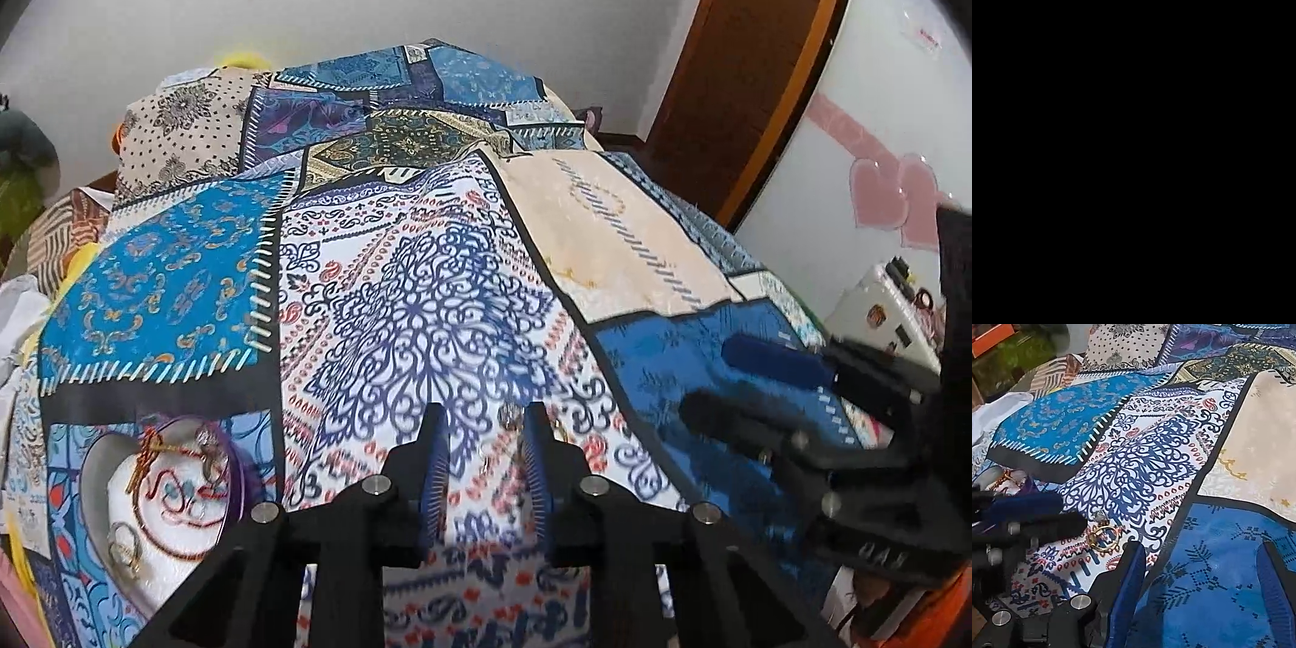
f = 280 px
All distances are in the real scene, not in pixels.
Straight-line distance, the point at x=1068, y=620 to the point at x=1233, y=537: 109 millimeters.
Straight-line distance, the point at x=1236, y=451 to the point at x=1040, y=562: 167 millimeters.
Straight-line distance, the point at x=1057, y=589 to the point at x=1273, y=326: 713 millimeters.
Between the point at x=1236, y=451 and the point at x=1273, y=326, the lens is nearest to the point at x=1236, y=451.
